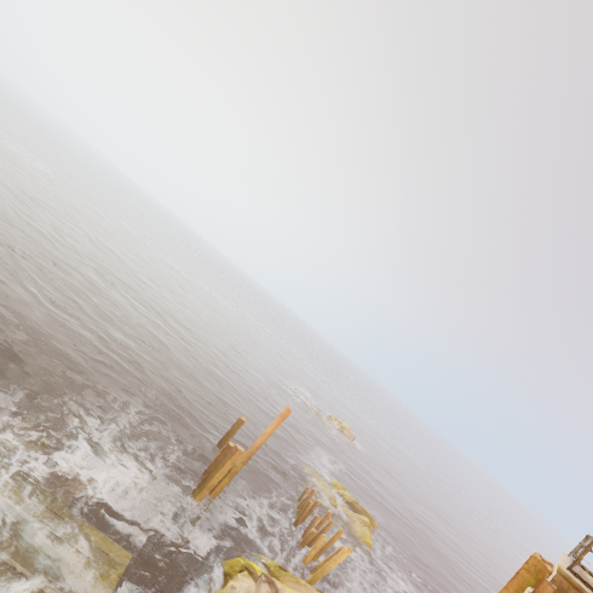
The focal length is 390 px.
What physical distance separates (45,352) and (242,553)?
1341cm

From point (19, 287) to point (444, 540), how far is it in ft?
158

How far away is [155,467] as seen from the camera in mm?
16316

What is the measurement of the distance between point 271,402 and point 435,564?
842 inches

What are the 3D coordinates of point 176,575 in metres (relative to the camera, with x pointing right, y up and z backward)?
(-4.07, -9.50, -12.32)

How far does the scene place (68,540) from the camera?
32.6 ft

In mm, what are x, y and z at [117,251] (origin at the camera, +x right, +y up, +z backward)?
(-25223, 6006, -55422)

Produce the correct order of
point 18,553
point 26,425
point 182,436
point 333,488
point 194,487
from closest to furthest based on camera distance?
point 18,553 < point 26,425 < point 194,487 < point 182,436 < point 333,488

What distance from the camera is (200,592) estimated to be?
1171 centimetres

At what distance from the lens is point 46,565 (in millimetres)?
8873

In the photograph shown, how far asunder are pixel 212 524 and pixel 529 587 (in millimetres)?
12324

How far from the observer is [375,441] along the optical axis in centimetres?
7173

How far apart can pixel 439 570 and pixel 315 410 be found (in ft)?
73.5

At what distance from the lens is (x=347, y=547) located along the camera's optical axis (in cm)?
1525

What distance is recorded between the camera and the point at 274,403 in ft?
138

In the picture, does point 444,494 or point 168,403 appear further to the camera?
point 444,494

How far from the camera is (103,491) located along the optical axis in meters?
12.6

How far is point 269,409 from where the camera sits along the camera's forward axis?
126 ft

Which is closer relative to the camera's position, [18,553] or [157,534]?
[18,553]

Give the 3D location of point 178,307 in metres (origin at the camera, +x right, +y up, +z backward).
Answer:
(-15.43, -1.86, -50.68)

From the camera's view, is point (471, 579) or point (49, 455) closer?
point (49, 455)

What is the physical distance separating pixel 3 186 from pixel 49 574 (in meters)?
44.8

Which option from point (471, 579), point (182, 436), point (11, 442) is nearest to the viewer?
point (11, 442)
